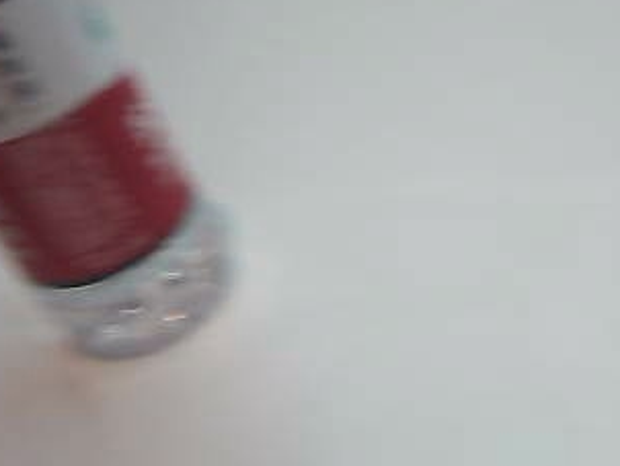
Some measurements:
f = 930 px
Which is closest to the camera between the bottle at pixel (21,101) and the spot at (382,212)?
That would be the bottle at pixel (21,101).
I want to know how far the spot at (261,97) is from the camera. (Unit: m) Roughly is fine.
0.44m.
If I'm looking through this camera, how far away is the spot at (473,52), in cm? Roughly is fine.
I'd estimate 41cm.
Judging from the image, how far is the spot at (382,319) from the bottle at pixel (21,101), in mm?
About 123mm apart.
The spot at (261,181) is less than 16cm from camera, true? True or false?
false
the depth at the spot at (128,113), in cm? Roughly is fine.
I'd say 29cm.
